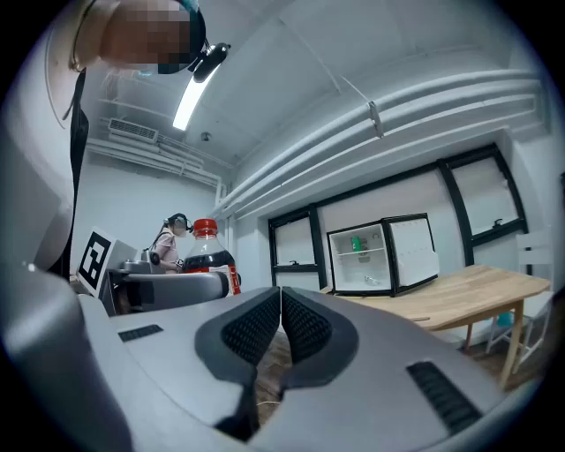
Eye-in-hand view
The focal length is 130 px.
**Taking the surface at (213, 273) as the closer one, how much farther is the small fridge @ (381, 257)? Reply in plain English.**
It's 2.5 ft deeper.

